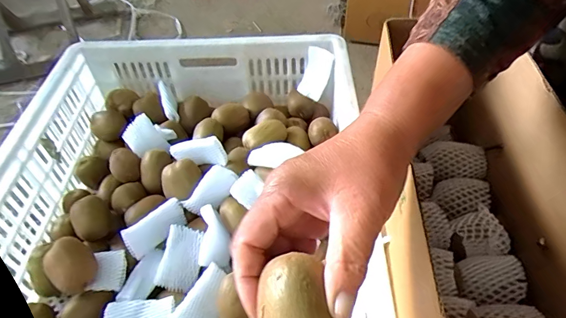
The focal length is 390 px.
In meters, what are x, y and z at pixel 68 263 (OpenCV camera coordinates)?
(-0.252, 0.122, 0.464)

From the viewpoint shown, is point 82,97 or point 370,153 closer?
point 370,153

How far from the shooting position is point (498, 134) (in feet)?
1.455

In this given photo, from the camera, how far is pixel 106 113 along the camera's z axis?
61.6 cm

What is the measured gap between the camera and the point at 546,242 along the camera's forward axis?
36.1 cm

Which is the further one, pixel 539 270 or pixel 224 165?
pixel 224 165

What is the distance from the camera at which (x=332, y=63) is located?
2.009ft

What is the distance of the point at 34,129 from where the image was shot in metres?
0.531

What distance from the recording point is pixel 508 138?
42.3 cm

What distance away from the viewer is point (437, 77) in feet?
0.858

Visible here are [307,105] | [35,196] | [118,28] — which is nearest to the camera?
[35,196]

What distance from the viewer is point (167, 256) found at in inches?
19.28

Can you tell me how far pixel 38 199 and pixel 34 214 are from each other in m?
0.021

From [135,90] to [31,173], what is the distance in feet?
0.793

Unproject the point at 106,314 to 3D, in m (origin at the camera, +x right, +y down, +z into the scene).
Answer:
(-0.202, 0.177, 0.452)

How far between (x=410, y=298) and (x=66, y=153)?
0.529m

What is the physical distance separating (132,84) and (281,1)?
558 millimetres

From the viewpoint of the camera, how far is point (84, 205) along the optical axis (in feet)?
1.714

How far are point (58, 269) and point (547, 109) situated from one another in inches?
21.24

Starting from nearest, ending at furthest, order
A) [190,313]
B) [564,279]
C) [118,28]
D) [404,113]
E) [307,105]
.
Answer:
[404,113] < [564,279] < [190,313] < [307,105] < [118,28]

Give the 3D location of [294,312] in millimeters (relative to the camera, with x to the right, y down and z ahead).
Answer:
(6, 80, 206)

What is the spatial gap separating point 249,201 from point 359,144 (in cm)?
27.9

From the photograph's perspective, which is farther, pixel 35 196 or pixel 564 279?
pixel 35 196
